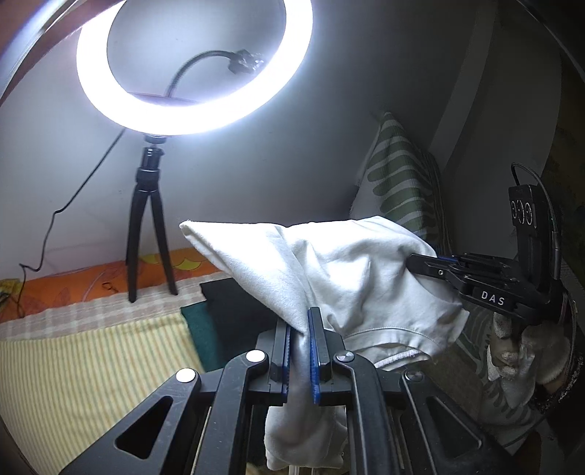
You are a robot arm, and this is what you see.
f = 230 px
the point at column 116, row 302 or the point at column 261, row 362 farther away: the point at column 116, row 302
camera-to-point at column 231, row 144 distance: 31.5 cm
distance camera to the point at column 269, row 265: 12.8 cm
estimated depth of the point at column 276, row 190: 43.6 cm
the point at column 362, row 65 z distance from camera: 33.8 cm
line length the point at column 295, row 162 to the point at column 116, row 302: 39.7 cm
